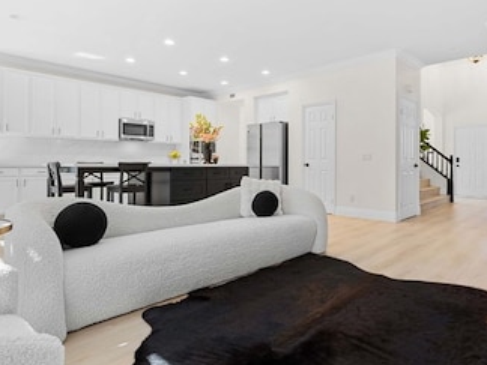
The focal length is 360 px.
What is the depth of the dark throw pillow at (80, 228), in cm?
211.9
